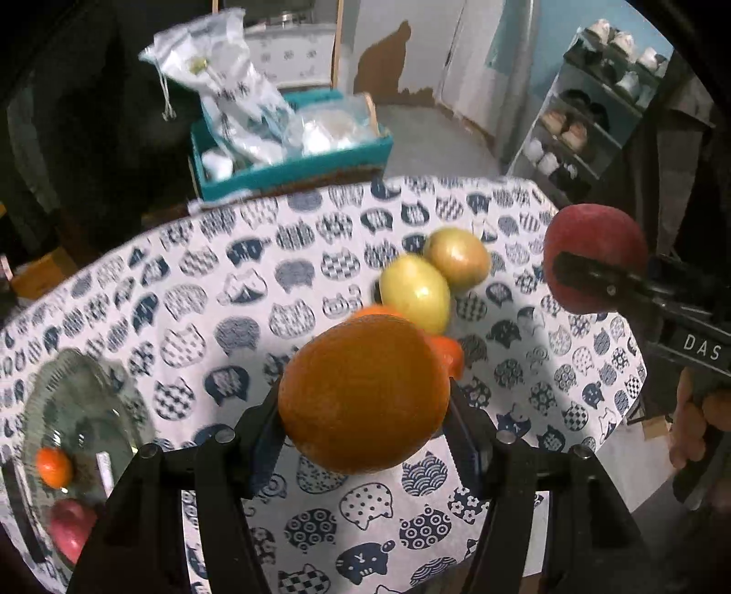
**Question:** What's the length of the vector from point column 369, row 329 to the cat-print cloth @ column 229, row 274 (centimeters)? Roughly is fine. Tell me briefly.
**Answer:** Roughly 22 cm.

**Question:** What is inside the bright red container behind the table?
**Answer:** The container behind the table is teal, not red, and it holds plastic bags.

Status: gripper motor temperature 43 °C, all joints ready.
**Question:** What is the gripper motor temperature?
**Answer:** The gripper motor temperature is 43 °C.

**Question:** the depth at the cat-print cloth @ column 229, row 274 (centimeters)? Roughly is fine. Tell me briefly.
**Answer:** Maybe 26 cm.

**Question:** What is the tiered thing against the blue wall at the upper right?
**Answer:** A shoe rack

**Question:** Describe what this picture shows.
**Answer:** A black gripper holds an orange fruit over a table with a patterned cloth and more fruit, while another gripper at the right holds a red fruit.

